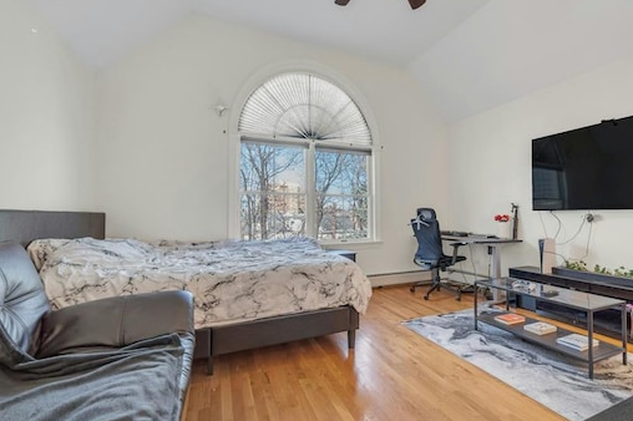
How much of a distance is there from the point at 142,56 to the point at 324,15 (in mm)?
2048

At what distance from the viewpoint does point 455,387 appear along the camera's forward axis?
6.20ft

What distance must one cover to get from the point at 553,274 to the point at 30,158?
445 centimetres

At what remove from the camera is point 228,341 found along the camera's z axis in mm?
2167

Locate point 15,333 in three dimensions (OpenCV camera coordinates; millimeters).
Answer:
(-1124, 463, 1335)

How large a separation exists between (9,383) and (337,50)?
4.43 m

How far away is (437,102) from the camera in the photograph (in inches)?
190

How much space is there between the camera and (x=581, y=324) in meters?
2.69

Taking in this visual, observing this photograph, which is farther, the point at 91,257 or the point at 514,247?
the point at 514,247

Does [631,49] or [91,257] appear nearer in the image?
[91,257]

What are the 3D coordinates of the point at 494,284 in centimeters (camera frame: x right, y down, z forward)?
(155, 64, 263)

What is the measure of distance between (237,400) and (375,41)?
4142mm

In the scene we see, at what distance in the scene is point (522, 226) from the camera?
3763 millimetres

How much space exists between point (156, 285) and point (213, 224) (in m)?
1.86

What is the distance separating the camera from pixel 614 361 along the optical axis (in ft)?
6.80

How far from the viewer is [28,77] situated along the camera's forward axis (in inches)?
90.9

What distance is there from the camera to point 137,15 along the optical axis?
125 inches

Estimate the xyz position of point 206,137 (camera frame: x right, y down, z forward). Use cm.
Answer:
(-126, -85, 388)

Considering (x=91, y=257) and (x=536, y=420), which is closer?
(x=536, y=420)

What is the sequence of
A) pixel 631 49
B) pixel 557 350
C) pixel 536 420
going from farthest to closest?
1. pixel 631 49
2. pixel 557 350
3. pixel 536 420

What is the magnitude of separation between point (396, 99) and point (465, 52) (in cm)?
112

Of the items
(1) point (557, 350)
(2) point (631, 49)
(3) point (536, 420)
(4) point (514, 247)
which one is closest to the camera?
(3) point (536, 420)

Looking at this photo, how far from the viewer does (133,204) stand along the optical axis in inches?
143
